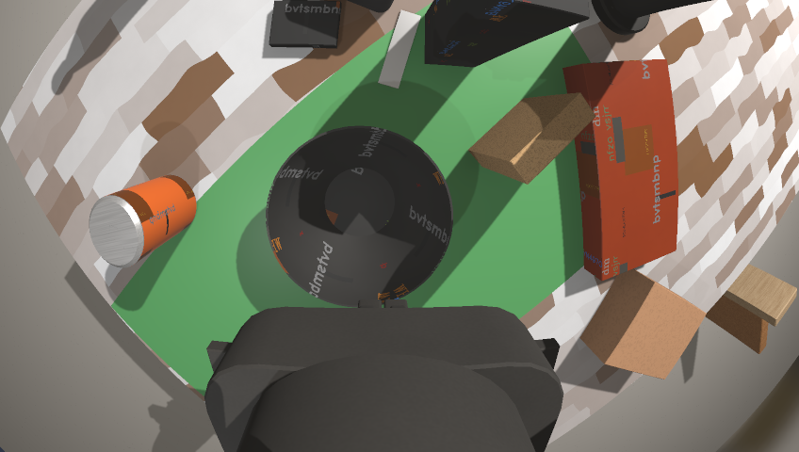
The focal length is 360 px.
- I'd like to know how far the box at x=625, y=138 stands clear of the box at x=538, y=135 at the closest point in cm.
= 4.7
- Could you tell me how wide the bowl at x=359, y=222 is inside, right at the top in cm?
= 15.6
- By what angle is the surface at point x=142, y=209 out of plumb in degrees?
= 0
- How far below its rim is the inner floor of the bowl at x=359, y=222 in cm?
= 7.8
